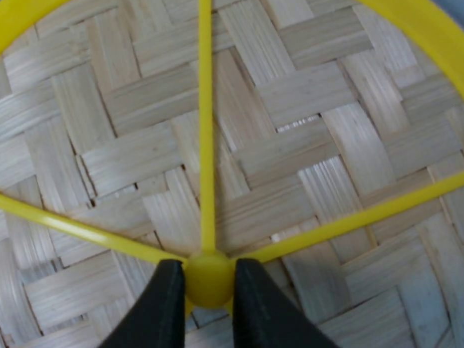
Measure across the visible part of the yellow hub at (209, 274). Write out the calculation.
Actual span: about 1.4 cm
Edge pixels: (209, 253), (210, 307)
Span in the image = sqrt((210 - 209)^2 + (307 - 253)^2) = 54 px
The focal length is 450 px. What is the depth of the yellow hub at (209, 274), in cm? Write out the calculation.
Depth = focal length * actual span / span in the image = 450 * 1.4 / 54 = 11.7 cm
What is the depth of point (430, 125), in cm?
12.9
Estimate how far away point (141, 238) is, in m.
0.128
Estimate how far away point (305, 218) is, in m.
0.125
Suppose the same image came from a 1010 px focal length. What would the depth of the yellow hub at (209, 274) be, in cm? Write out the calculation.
Depth = focal length * actual span / span in the image = 1010 * 1.4 / 54 = 26.2 cm
